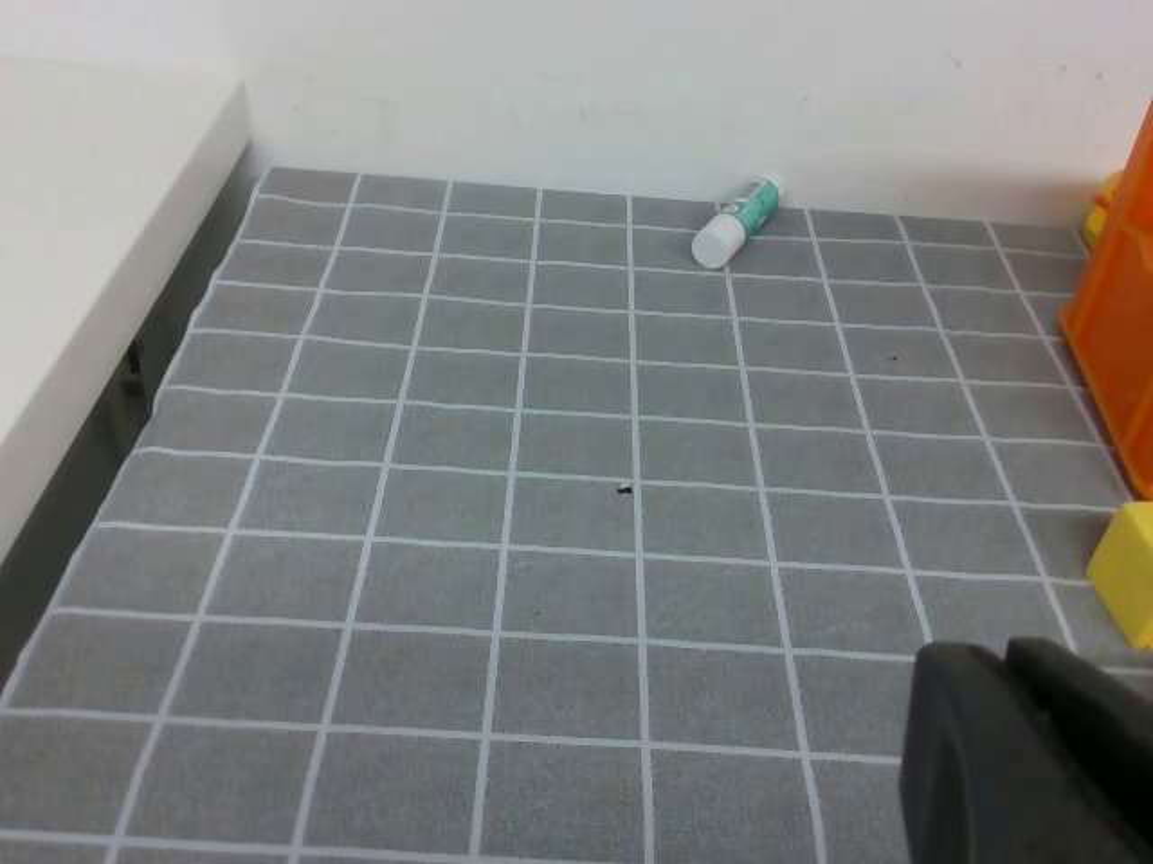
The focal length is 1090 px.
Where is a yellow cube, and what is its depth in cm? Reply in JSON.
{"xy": [1123, 558], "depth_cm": 36.6}
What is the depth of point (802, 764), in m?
0.317
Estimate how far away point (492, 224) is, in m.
0.533
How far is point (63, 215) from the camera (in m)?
0.439
